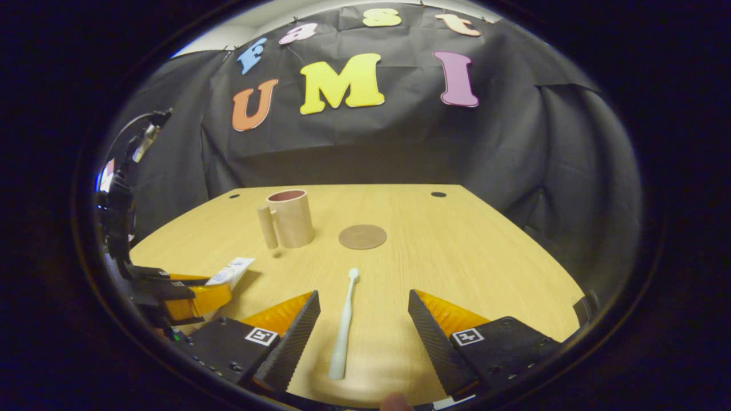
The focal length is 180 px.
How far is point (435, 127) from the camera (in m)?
0.586
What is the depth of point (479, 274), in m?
0.219
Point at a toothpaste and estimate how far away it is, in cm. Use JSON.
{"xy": [231, 273], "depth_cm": 18.8}
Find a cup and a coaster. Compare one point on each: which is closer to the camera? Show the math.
Cup: at (288, 220), depth: about 29.6 cm
Coaster: at (362, 237), depth: about 35.1 cm
Comparison: 29.6 < 35.1
Answer: cup
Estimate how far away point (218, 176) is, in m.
0.858
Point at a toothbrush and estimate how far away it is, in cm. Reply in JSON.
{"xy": [344, 325], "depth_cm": 15.7}
